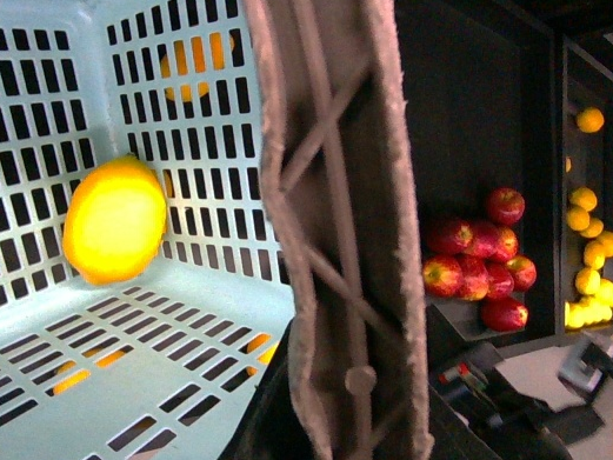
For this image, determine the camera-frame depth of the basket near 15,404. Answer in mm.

~228 mm

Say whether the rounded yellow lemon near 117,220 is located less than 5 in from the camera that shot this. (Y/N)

N

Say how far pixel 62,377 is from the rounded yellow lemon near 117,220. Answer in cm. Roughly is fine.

~9 cm

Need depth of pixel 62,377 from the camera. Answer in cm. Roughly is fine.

~25 cm

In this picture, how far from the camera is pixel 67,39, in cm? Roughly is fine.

~29 cm

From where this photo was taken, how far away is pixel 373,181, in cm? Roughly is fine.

~7 cm

